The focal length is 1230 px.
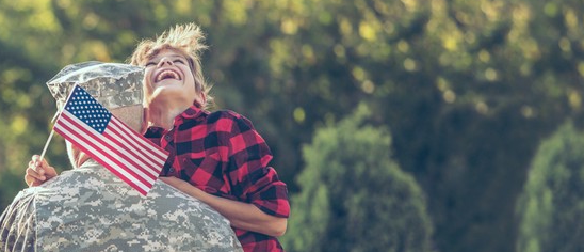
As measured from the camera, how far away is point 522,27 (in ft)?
50.8

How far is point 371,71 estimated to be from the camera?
15391 millimetres

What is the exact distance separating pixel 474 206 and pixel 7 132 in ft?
19.0

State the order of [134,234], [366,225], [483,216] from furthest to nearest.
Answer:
[483,216], [366,225], [134,234]

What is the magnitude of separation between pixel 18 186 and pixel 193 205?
1063cm

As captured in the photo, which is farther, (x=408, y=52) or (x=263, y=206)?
(x=408, y=52)

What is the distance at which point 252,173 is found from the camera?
164 inches

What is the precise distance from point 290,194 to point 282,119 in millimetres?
1228

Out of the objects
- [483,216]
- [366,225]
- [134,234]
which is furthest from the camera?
[483,216]

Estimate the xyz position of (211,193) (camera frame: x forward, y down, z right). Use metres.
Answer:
(4.15, 0.23, -0.27)

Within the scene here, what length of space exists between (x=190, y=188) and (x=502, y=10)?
479 inches

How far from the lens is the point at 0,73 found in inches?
585

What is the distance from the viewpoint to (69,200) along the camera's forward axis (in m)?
3.88

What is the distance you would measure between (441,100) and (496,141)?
851 millimetres

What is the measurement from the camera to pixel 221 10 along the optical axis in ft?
52.1

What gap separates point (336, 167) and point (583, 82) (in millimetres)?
4421

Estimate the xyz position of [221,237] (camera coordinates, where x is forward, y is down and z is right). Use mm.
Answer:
(3933, 355, -226)

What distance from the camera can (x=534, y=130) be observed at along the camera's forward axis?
15.2 metres

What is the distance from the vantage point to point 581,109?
15.2m

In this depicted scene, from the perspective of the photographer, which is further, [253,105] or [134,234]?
[253,105]

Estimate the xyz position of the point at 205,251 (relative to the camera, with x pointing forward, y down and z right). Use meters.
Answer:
(3.94, 0.40, -0.28)

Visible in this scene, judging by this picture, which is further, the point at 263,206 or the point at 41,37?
the point at 41,37

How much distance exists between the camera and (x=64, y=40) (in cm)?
1544
